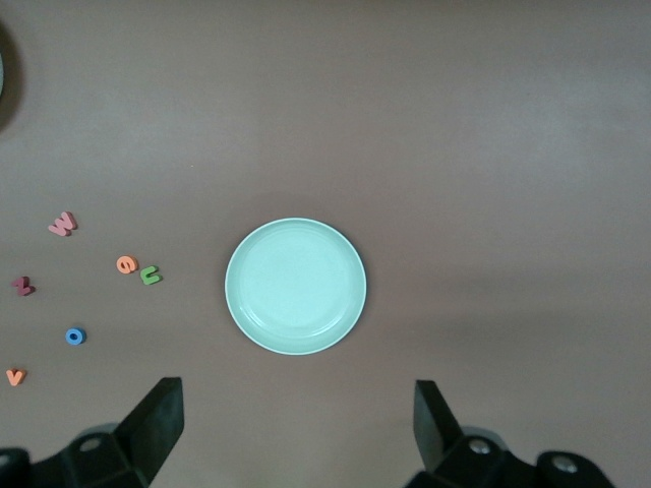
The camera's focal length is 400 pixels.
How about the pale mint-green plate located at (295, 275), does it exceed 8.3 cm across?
Yes.
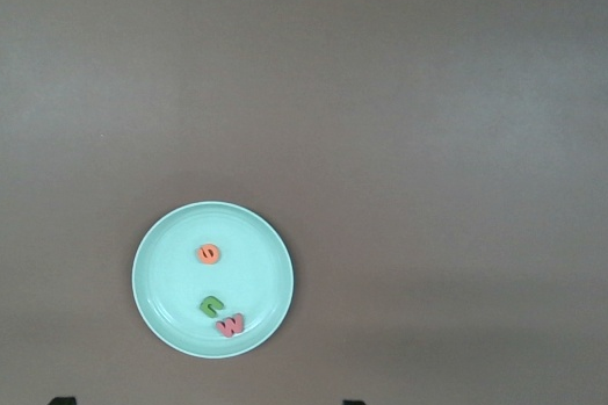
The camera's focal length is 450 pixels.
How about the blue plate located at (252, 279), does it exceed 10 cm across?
Yes.
